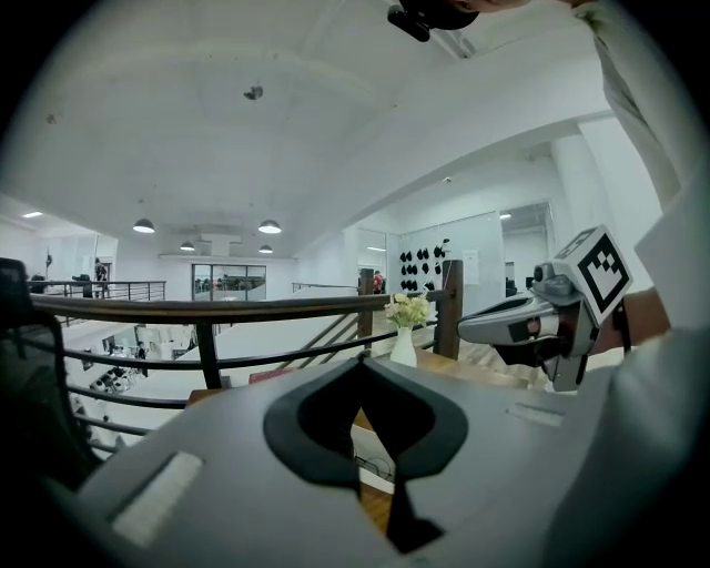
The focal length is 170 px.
depth of the spot at (468, 265)
Answer in a sentence.
=> Seen from the camera, the spot at (468, 265) lies at a depth of 286 centimeters.
Am I right that the spot at (397, 239) is closer to the camera than the spot at (265, 285), or not? Yes or no?
=> Yes.
Estimate the camera's range to the spot at (437, 259). Answer in a sentence.
=> The depth at the spot at (437, 259) is 344 centimeters.
Find the difference in distance from the camera, the spot at (205, 231) versus the spot at (314, 165). Answer in a sentence.
=> The camera's distance to the spot at (205, 231) is greater than its distance to the spot at (314, 165) by 115 centimeters.
In this picture, how far from the camera is the spot at (239, 180)? Answer in a sentence.
=> The picture puts the spot at (239, 180) at a depth of 272 centimeters.
Measure the spot at (205, 231) to the spot at (239, 180), straight line. Answer in a sentence.
=> Measured point to point, the spot at (205, 231) and the spot at (239, 180) are 260 centimeters apart.
